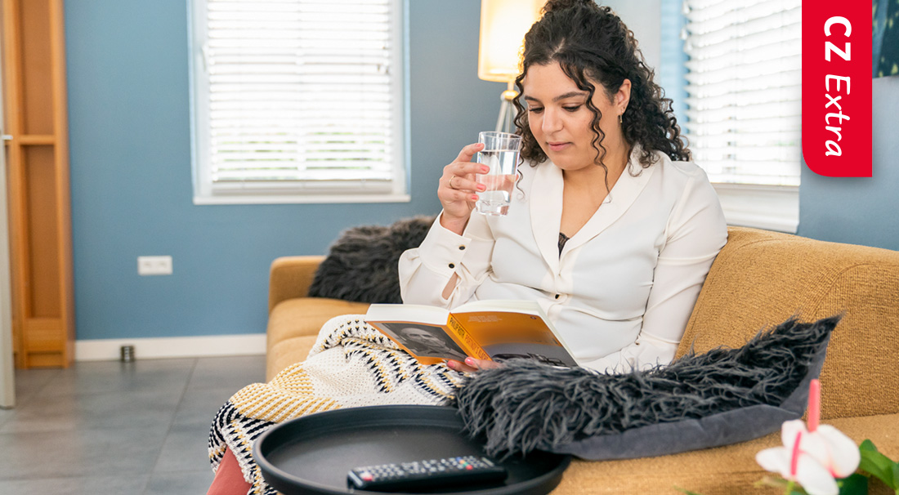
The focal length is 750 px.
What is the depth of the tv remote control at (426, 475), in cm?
78.0
